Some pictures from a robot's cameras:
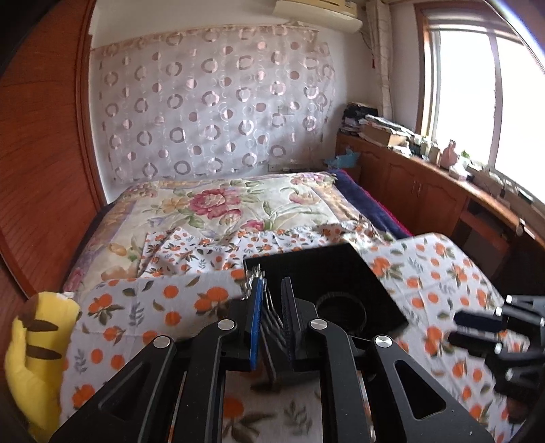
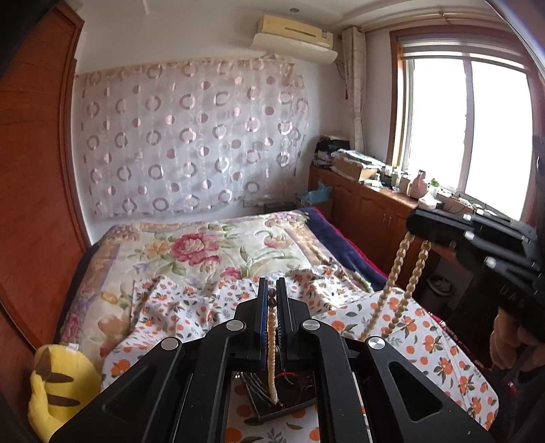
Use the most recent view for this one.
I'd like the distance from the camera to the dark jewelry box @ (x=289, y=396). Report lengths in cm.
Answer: 23.3 centimeters
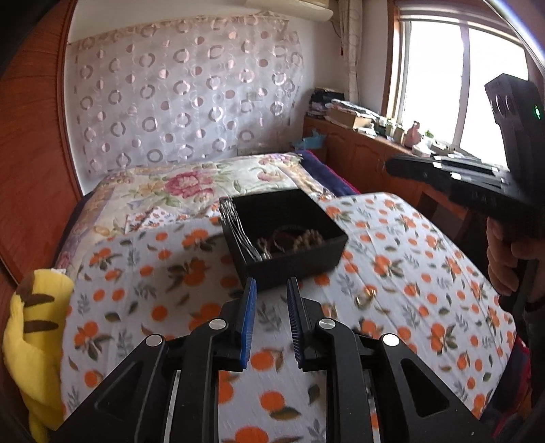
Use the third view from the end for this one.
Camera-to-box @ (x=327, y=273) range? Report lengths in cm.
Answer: 22.9 centimeters
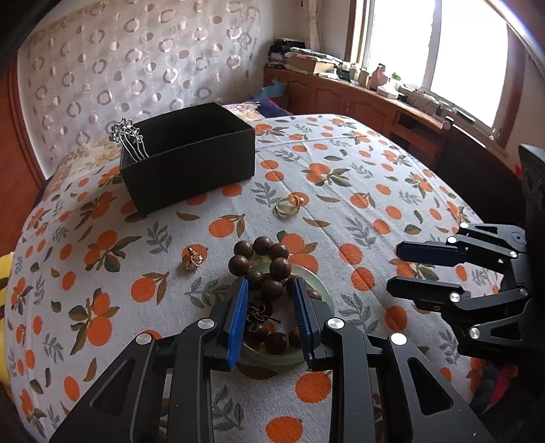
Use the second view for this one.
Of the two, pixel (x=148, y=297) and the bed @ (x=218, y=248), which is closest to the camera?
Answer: Pixel (x=148, y=297)
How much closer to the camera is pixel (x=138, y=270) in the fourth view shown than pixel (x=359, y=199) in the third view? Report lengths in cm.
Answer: 28.6 centimeters
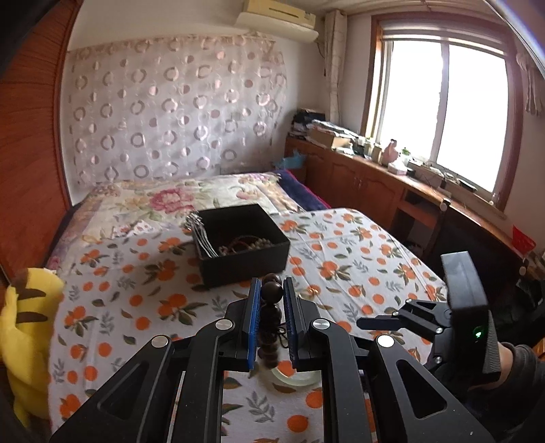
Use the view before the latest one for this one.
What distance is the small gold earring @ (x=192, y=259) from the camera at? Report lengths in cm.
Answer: 14.5 centimeters
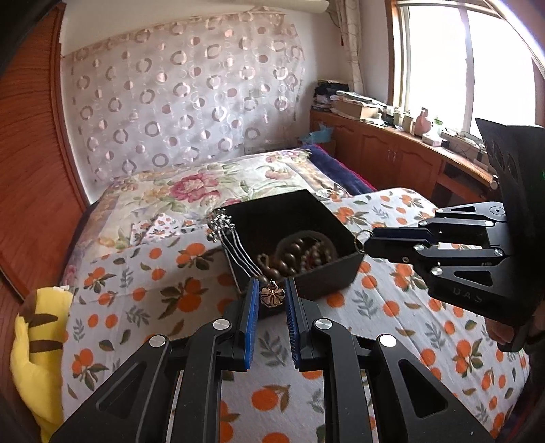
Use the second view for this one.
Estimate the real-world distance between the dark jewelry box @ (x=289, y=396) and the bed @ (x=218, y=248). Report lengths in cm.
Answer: 90.9 centimeters
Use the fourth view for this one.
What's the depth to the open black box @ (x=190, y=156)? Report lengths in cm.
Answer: 16.3 centimeters
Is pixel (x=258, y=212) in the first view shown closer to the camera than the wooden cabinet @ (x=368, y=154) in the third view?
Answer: Yep
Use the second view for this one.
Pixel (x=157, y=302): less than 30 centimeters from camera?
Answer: Nope
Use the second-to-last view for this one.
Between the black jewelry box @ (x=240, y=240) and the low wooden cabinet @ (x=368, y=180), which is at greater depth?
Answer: The low wooden cabinet
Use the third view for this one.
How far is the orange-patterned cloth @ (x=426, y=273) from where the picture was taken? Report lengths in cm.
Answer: 26.6 centimeters
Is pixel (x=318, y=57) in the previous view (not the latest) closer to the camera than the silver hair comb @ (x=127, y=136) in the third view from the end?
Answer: Nope
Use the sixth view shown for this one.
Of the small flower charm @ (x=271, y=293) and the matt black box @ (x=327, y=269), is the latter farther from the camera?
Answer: Yep
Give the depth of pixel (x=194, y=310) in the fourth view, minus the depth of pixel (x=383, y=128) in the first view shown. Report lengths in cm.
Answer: -126.0 centimeters
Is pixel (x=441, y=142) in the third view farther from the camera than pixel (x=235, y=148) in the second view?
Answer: Nope
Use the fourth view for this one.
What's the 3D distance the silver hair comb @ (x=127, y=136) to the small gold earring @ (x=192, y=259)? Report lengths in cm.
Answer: 16.4 centimeters
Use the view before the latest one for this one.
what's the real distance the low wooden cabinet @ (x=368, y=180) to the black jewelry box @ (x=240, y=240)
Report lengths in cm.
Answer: 137.4 centimeters
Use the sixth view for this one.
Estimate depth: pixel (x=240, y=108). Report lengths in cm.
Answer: 174.2 centimeters
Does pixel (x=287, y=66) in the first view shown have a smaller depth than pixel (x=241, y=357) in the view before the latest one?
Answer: Nope
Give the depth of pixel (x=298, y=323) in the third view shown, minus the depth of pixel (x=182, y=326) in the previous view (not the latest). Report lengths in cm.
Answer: -14.0 centimeters
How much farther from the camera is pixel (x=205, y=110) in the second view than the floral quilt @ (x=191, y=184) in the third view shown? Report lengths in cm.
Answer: 56.4 centimeters
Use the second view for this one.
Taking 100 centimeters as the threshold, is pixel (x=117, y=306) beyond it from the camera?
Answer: Nope
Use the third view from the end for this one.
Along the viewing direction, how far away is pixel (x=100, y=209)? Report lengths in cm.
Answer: 18.0 centimeters
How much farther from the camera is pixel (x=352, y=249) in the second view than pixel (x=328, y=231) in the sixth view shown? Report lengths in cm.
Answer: 87.8 centimeters
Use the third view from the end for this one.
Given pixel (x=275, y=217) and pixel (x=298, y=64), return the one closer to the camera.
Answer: Pixel (x=275, y=217)
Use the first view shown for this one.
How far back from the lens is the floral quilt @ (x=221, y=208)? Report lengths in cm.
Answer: 98.3 centimeters
